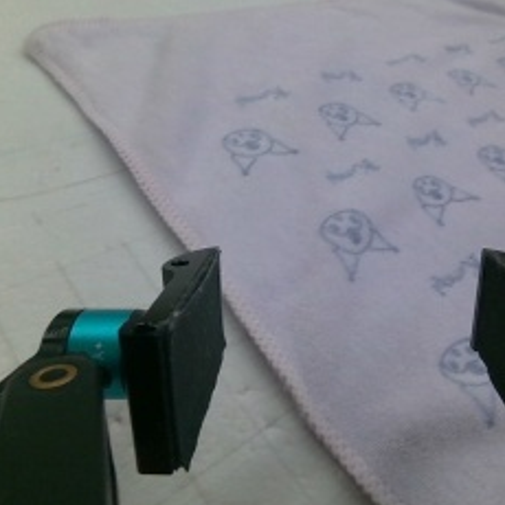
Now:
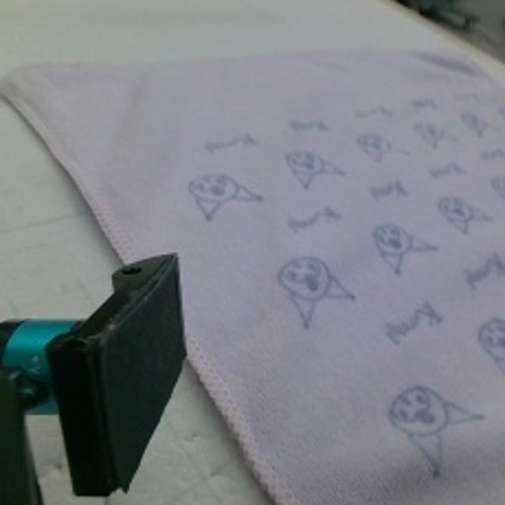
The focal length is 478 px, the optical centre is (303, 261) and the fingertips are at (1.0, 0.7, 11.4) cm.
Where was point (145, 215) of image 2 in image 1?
[181, 171]
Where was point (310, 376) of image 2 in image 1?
[358, 329]
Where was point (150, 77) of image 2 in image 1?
[175, 31]
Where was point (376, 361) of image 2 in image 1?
[423, 313]
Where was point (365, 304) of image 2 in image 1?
[409, 256]
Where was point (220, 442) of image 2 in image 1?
[273, 394]
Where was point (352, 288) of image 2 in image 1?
[395, 241]
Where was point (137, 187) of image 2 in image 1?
[171, 144]
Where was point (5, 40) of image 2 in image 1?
out of view
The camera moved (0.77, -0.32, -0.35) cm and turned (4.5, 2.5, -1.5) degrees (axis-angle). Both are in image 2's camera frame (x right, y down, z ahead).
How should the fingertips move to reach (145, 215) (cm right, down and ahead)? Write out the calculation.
Same point in image 1: (181, 171)
Lens distortion: small
Without the rotation = (181, 171) rotated by (-4.5, -2.5, 1.5) degrees = (162, 205)
Parallax in x = 162 - 145 = 17 px
Pixels from centre = 162 - 303 = -141 px
Depth = (focal length · move right - pixels from centre · move ahead) / parallax = (478 · 0.77 - (-141) · (-0.35)) / 17 = (368.06 - 49.35) / 17 = 318.71 / 17 = 18.7 cm
Right of the camera = (x - centre x) · depth / focal length = (145 - 303) · 18.7 / 478 = -6.2 cm
Down from the camera = (y - centre y) · depth / focal length = (215 - 261) · 18.7 / 478 = -1.8 cm
Offset = (right, down, depth) - fingertips = (-6.2, -1.8, 18.7) - (1.0, 0.7, 11.4) = (-7.2, -2.5, 7.3) cm
Between the fingers? no
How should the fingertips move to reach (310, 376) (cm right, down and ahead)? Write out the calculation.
Same point in image 1: (358, 329)
Lens distortion: small
Without the rotation = (358, 329) rotated by (-4.5, -2.5, 1.5) degrees = (335, 369)
Parallax in x = 335 - 310 = 25 px
Pixels from centre = 335 - 303 = 32 px
Depth = (focal length · move right - pixels from centre · move ahead) / parallax = (478 · 0.77 - 32 · (-0.35)) / 25 = (368.06 - (-11.2)) / 25 = 379.26 / 25 = 15.2 cm
Right of the camera = (x - centre x) · depth / focal length = (310 - 303) · 15.2 / 478 = 0.2 cm
Down from the camera = (y - centre y) · depth / focal length = (376 - 261) · 15.2 / 478 = 3.7 cm
Offset = (right, down, depth) - fingertips = (0.2, 3.7, 15.2) - (1.0, 0.7, 11.4) = (-0.8, 3.0, 3.8) cm
Between the fingers? no
